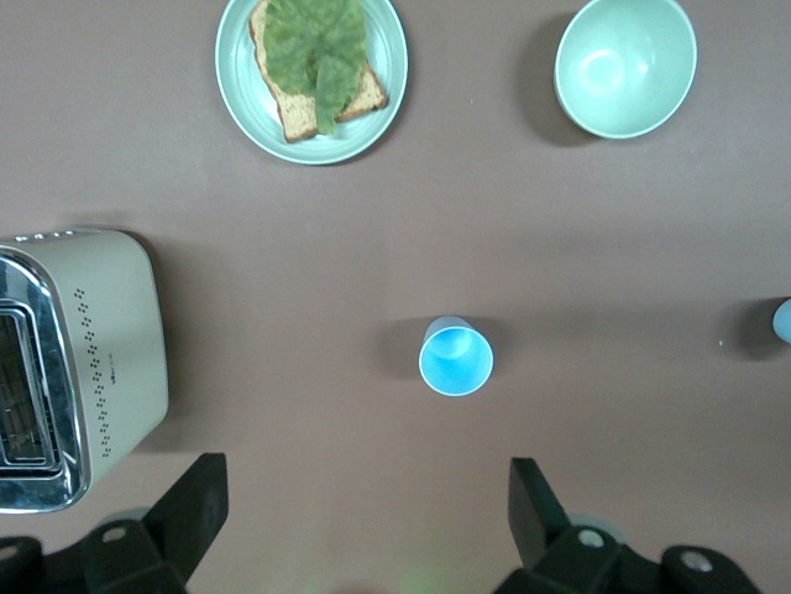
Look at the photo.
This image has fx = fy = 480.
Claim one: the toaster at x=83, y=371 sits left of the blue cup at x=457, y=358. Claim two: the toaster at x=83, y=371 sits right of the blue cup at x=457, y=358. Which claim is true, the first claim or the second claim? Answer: The first claim
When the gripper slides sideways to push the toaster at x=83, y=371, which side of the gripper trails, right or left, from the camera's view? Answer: Right
